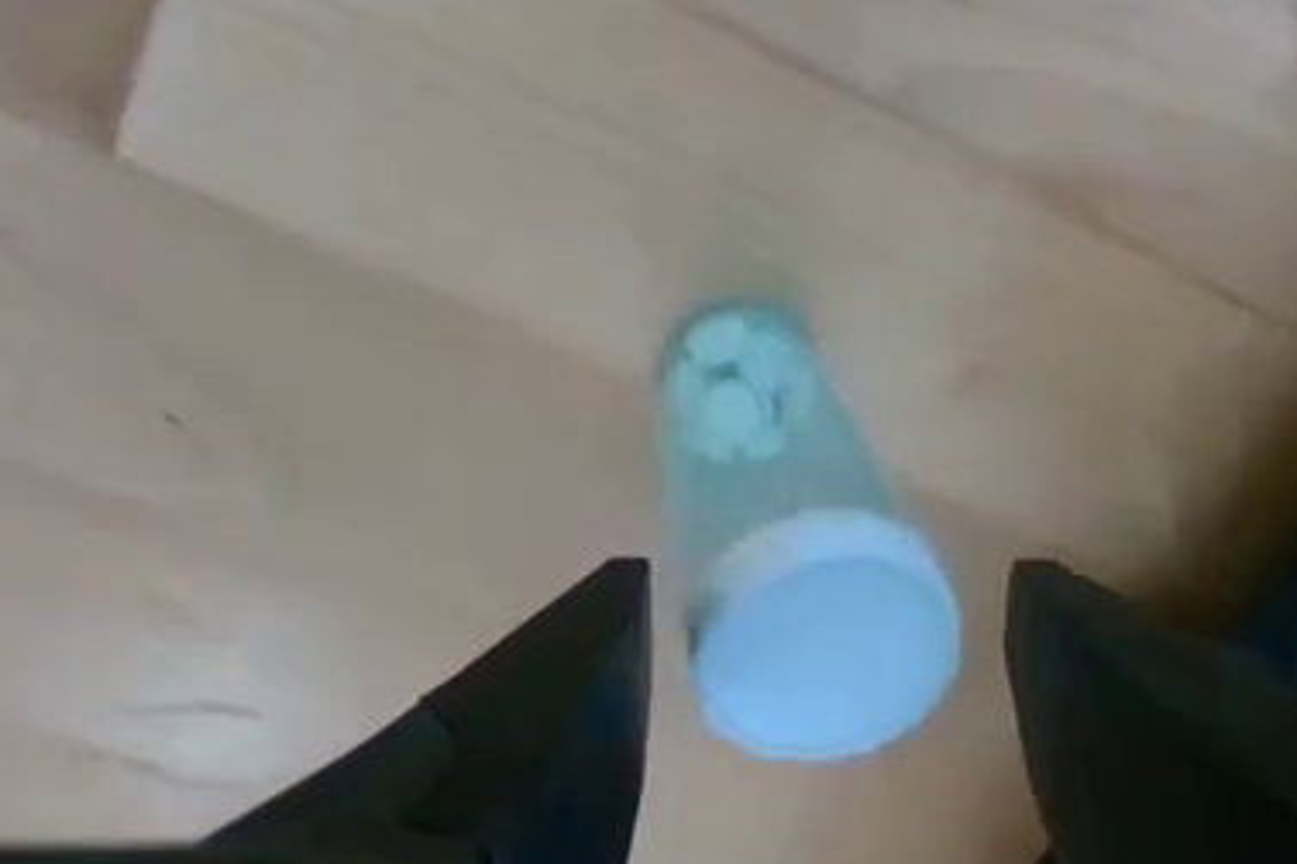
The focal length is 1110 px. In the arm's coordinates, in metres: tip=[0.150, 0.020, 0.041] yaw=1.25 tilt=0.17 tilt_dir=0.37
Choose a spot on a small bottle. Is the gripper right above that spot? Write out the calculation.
Small bottle: pixel (823, 600)
Going straight down, the gripper lands at: (851, 601)
Error right in the image ≈ -0.004 m
Error up in the image ≈ 0.005 m
Image right, in the arm's axes = (cos(yaw), sin(yaw)) = (cos(1.25), sin(1.25)) = (0.315, 0.949)
Image up, in the arm's axes = (-sin(yaw), cos(yaw)) = (-0.949, 0.315)
Move = error right * image right + error up * image up = -0.004 * (0.315, 0.949) + 0.005 * (-0.949, 0.315) = (-0.006, -0.002) m
Goal = tip + move = (0.150, 0.020) + (-0.006, -0.002) = (0.144, 0.018) m
Distance to move = sqrt((-0.006)^2 + (-0.002)^2) = 0.006 m
Lined up (within 0.02 m)? 0.006 < 0.02, so yes
